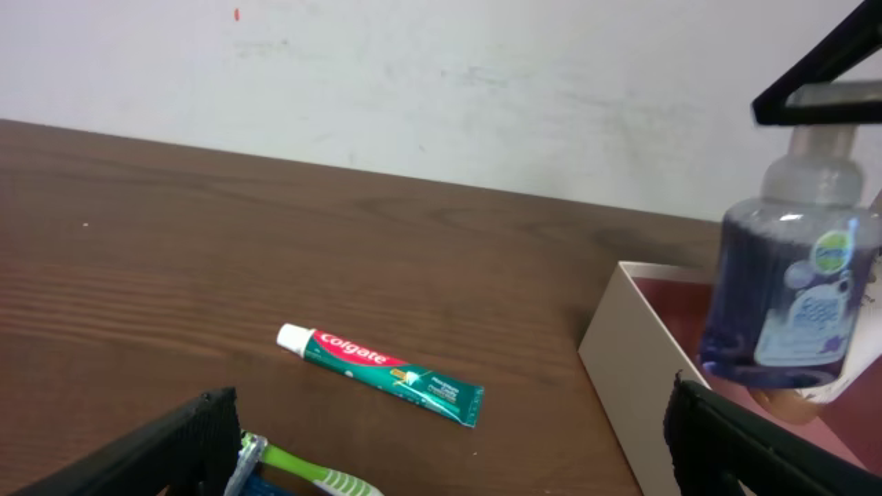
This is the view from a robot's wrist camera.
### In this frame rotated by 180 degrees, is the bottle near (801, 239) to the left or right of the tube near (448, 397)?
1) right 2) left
2

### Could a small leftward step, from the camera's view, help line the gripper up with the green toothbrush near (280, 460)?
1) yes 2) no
1

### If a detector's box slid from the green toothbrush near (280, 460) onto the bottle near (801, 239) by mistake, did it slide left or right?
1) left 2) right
2

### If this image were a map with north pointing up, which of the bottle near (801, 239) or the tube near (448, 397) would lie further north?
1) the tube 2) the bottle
2

